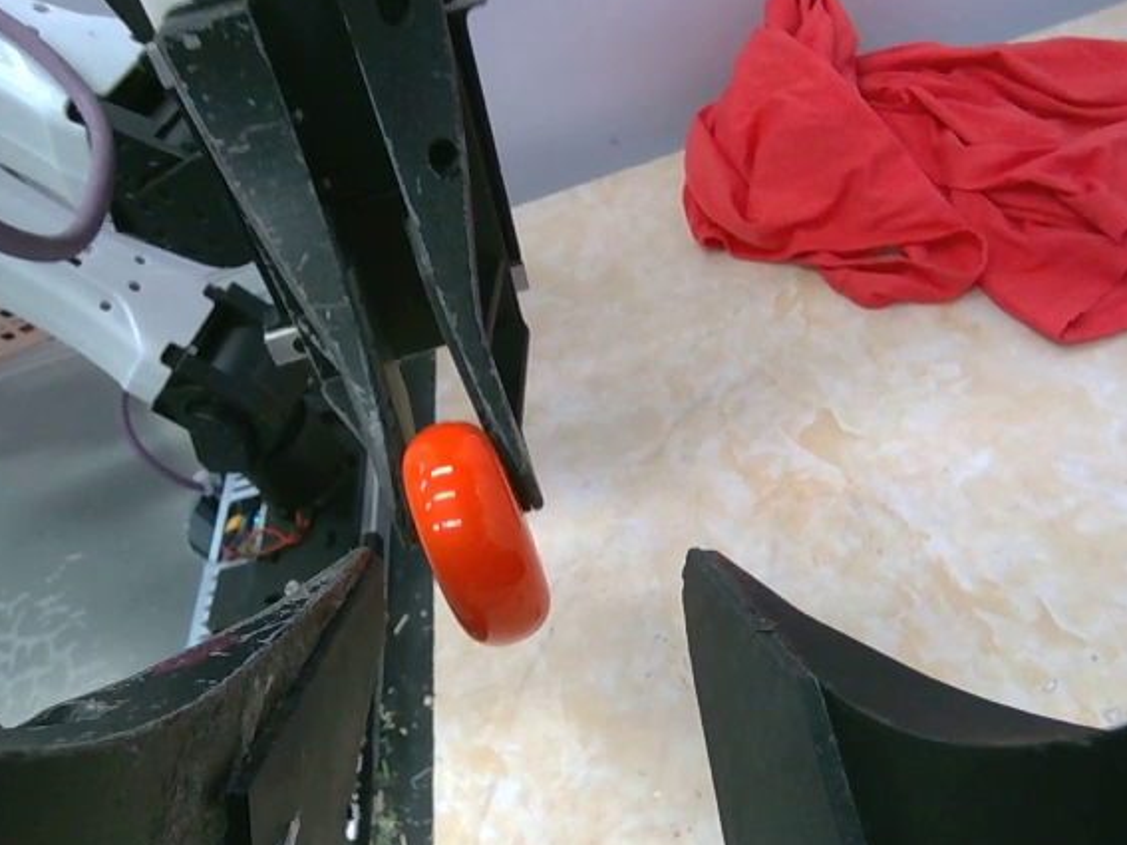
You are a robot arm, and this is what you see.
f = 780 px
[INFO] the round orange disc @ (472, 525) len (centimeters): 4.7
